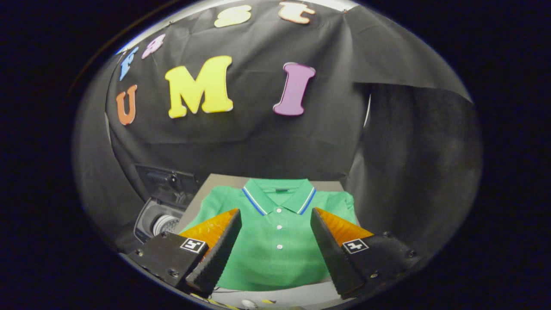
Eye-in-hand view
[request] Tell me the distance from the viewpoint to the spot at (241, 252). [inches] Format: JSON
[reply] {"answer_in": 5.6}
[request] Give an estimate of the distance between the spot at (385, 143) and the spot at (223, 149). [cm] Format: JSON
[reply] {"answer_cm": 73.4}
